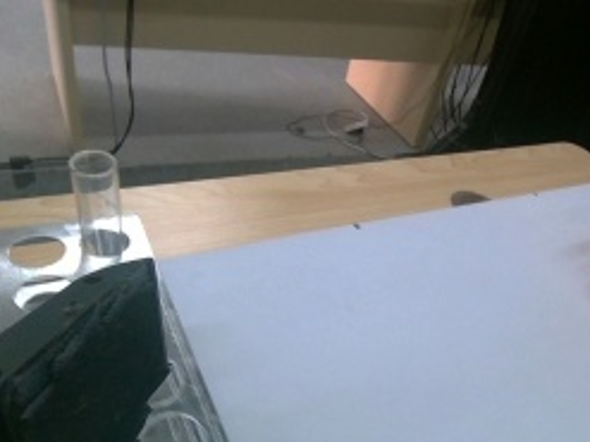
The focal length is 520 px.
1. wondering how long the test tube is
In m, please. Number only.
0.039
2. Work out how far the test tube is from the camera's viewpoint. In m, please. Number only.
0.182
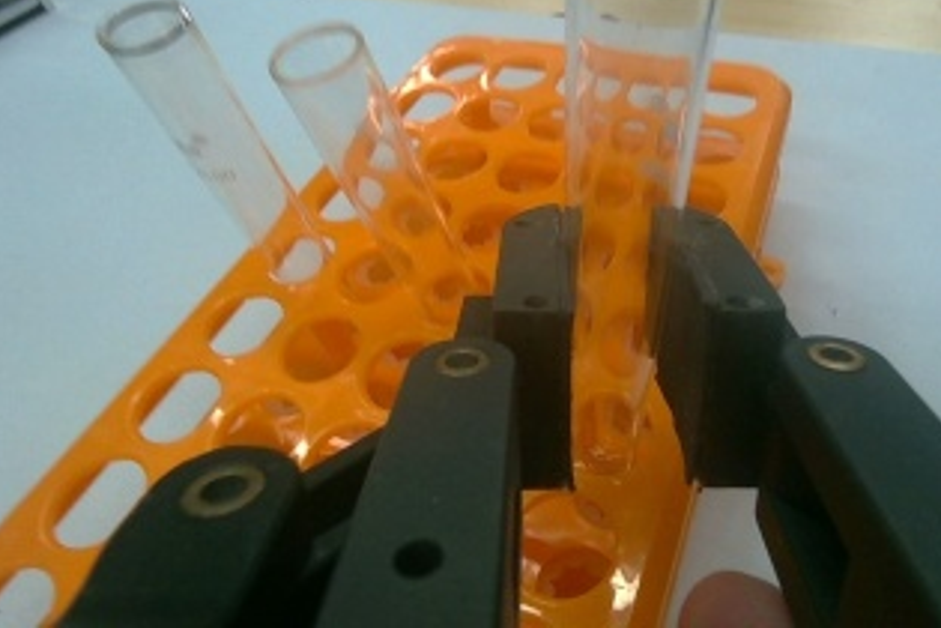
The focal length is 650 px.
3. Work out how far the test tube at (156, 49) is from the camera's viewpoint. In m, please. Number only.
0.110
